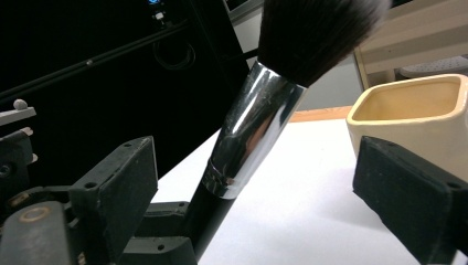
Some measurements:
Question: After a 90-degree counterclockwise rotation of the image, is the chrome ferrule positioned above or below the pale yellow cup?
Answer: Below

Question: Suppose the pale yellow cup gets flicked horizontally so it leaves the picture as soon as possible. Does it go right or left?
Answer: Right

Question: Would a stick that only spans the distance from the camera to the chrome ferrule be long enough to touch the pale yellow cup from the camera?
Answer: No

